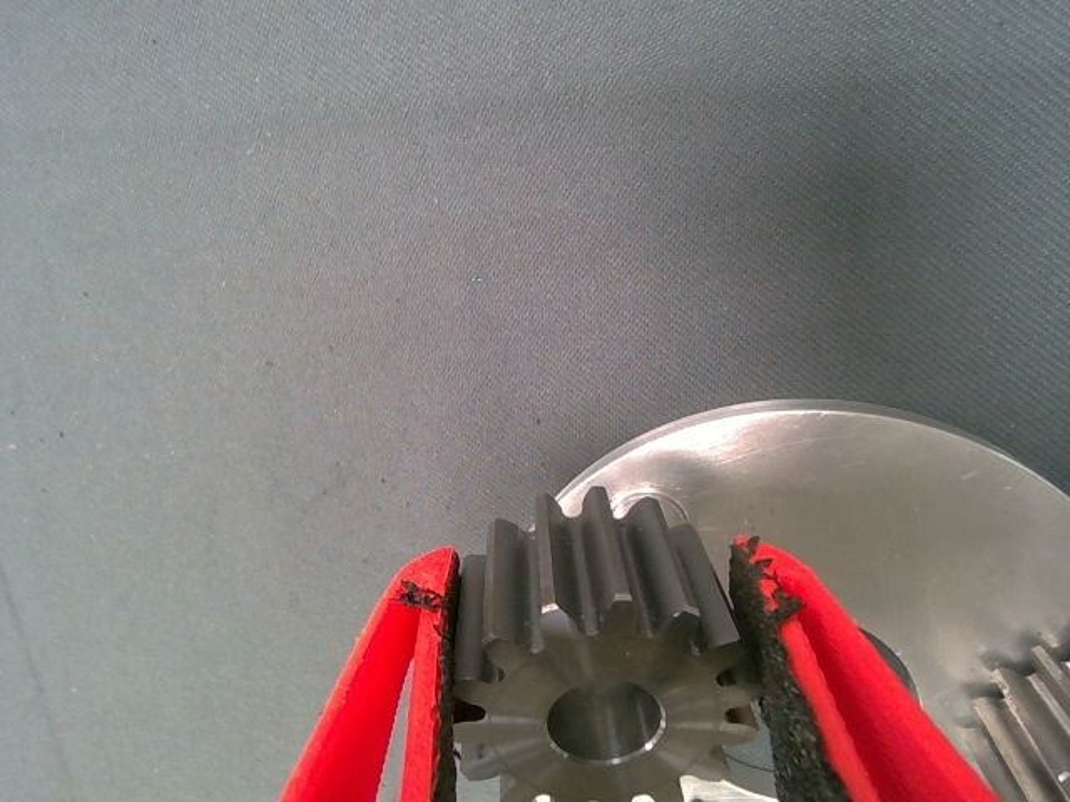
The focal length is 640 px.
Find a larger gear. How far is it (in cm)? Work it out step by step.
Pixel: (604, 659)
Edges: (457, 644), (739, 644)
Span in pixels = 739 - 457 = 282 px
Real span ≈ 3.5 cm
Distance = focal length · real span / span in pixels = 640 · 3.5 / 282 = 7.9 cm
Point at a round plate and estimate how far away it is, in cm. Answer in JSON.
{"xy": [933, 533], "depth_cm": 12.4}
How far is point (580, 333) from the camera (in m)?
0.13
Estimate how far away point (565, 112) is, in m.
0.12
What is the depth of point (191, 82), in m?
0.13
